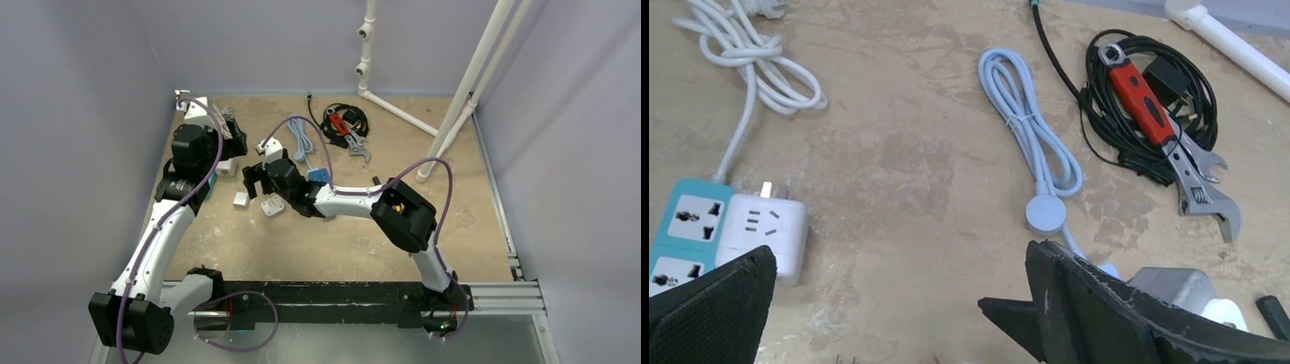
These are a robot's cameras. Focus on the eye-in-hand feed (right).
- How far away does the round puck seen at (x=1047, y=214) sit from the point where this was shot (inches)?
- About 16.2 inches from the camera.
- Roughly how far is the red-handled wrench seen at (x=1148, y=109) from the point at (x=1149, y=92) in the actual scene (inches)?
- 0.9 inches or so.
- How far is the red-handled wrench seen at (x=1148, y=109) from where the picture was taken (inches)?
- 19.9 inches, roughly.
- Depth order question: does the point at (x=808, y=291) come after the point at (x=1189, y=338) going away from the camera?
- Yes
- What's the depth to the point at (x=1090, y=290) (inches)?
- Looks like 4.0 inches.
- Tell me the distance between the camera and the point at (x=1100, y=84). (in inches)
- Estimated at 20.1 inches.
